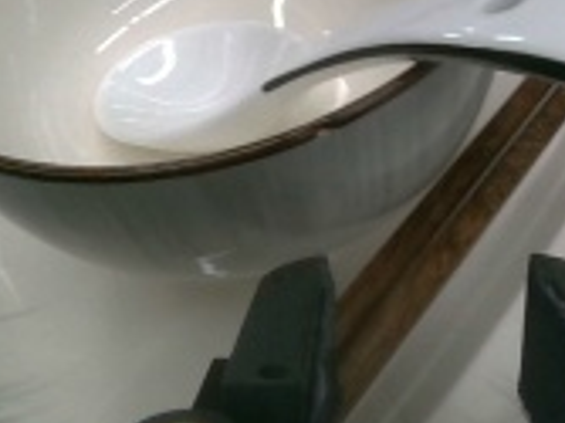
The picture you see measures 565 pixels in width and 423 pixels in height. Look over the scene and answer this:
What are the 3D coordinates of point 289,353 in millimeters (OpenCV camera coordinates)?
(1, 15, 78)

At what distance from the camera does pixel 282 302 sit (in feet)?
0.298

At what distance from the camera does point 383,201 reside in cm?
12.3

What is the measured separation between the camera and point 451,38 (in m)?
0.093

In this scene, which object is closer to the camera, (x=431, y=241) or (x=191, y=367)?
(x=431, y=241)

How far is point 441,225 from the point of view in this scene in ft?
0.434

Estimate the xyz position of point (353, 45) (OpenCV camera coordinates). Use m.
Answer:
(0.011, -0.024, 0.110)

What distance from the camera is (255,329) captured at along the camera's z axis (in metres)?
0.084

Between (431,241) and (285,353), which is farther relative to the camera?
(431,241)

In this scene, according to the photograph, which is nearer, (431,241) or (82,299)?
(431,241)

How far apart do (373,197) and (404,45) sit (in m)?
0.028

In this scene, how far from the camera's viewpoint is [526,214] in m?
0.164

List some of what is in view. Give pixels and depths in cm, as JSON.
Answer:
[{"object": "white spoon", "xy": [488, 25], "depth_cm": 9.0}]

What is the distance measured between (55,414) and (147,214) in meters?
0.064

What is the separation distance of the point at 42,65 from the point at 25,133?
0.060 ft

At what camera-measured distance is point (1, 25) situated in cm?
16.1

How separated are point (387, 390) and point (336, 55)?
0.069 m

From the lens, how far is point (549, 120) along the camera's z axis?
14.3 centimetres
